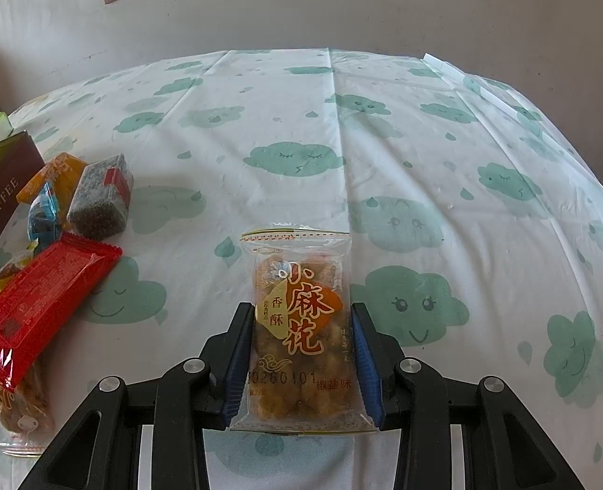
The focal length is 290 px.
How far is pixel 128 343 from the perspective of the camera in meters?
0.12

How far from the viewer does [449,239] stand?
16.0 cm

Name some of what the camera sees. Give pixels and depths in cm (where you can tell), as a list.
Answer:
- cloud-print tablecloth [440, 153]: 21.8 cm
- red packet [41, 303]
- dark cake [102, 198]: 14.6 cm

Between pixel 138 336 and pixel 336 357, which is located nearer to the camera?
pixel 336 357

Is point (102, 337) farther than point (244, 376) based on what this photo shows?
Yes

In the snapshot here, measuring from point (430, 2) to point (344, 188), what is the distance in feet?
3.54

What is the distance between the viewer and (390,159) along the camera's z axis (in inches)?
8.17

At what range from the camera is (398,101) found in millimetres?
280

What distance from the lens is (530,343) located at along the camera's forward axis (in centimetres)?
11.5

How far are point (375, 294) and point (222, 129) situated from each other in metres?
0.19

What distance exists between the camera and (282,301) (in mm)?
113

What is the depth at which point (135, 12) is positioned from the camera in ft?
2.57

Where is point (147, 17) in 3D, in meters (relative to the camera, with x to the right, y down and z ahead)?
(-0.656, -0.960, 0.809)

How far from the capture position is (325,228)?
16.5cm

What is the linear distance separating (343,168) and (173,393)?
17.7cm

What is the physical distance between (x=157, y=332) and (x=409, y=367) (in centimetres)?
11.3

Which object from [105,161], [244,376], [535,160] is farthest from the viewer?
[535,160]

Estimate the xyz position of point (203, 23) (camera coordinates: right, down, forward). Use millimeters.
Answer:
(-392, -878, 853)
